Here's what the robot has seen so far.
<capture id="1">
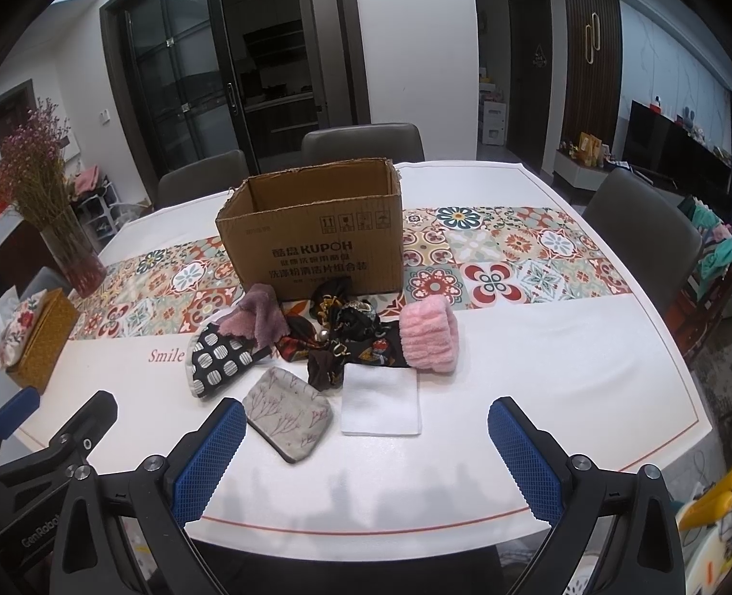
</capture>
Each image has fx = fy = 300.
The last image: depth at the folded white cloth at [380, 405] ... 12.0 inches
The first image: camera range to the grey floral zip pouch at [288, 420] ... 11.5 inches
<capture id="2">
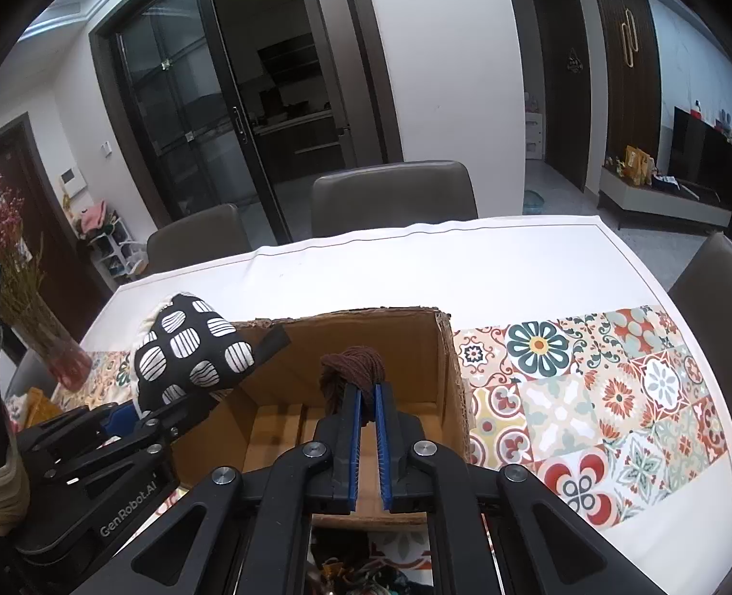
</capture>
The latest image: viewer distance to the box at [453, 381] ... 7.0 inches
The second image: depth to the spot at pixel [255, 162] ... 55.2 inches
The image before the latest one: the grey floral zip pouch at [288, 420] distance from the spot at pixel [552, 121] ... 124.2 inches
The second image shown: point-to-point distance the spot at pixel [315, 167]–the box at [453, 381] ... 138.0 inches
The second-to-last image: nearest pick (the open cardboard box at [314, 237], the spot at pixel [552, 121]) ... the open cardboard box at [314, 237]
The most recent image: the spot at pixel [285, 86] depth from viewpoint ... 113.0 inches
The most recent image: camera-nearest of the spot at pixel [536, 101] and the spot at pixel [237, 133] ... the spot at pixel [237, 133]
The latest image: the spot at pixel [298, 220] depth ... 96.2 inches
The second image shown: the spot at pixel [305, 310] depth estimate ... 19.0 inches
